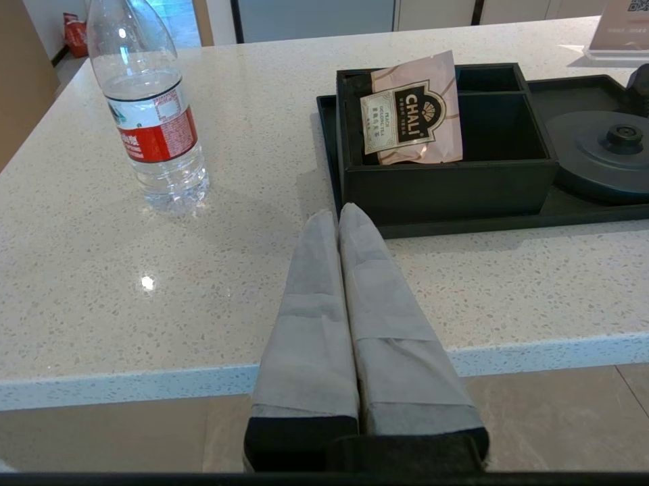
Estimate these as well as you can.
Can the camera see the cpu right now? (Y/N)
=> N
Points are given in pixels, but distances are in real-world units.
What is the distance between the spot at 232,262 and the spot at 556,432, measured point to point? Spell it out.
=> one hundred sixteen centimetres
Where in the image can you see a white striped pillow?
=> can't see any white striped pillow
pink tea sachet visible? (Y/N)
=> Y
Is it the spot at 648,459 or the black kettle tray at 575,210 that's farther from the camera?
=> the spot at 648,459
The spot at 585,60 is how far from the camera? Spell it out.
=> sixty-three centimetres
